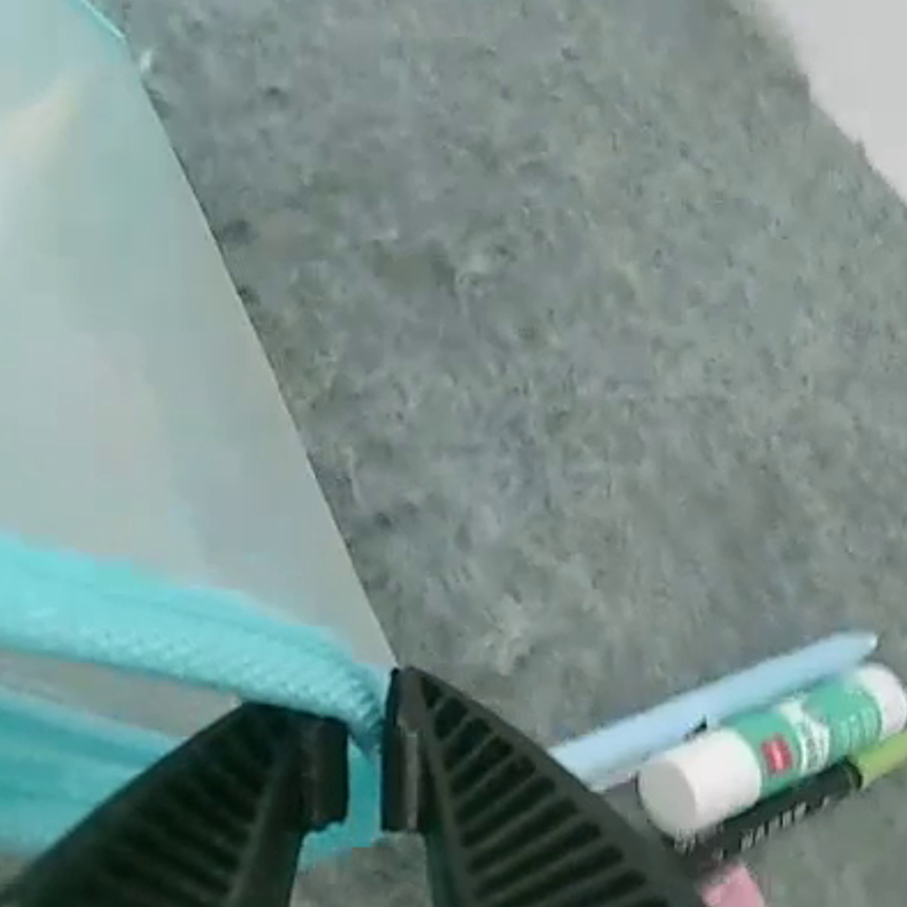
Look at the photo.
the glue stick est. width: 0.019 metres.
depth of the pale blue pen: 0.242 metres.
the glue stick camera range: 0.247 metres.
